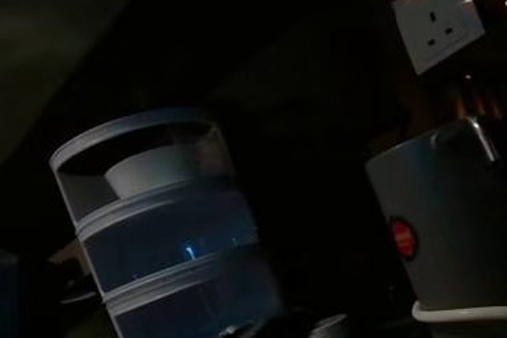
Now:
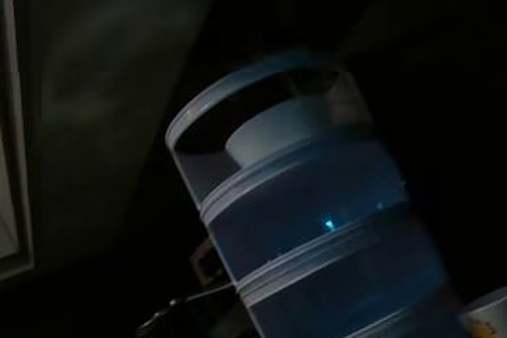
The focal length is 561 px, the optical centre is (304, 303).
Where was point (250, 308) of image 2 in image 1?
[114, 317]
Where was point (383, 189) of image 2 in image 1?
[238, 230]
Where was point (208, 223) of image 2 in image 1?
[83, 240]
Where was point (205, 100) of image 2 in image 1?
[94, 135]
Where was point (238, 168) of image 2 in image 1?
[117, 197]
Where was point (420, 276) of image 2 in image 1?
[262, 304]
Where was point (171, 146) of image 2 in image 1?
[54, 167]
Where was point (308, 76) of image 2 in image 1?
[185, 130]
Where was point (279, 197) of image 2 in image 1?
[150, 225]
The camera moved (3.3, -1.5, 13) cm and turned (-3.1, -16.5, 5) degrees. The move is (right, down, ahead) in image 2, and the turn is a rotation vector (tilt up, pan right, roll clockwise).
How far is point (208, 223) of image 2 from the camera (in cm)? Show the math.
Match in image 1: (83, 240)
Lens distortion: small
With the camera's turn undone = (83, 240) rotated by (3.1, 16.5, -5) degrees = (248, 226)
Disparity in x = 248 − 208 = 40 px
Pixels from centre = 248 − 304 = -56 px
Depth = (focal length × move right − pixels from centre × move ahead) / disparity = (561 × 3.3 − (-56) × 13) / 40 = (1851.3 − (-728)) / 40 = 2579.3 / 40 = 64.5 cm
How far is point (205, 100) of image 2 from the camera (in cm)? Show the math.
Match in image 1: (94, 135)
Lens distortion: small
With the camera's turn undone = (94, 135) rotated by (3.1, 16.5, -5) degrees = (248, 125)
Disparity in x = 248 − 205 = 43 px
Pixels from centre = 248 − 304 = -56 px
Depth = (focal length × move right − pixels from centre × move ahead) / disparity = (561 × 3.3 − (-56) × 13) / 43 = (1851.3 − (-728)) / 43 = 2579.3 / 43 = 60.0 cm
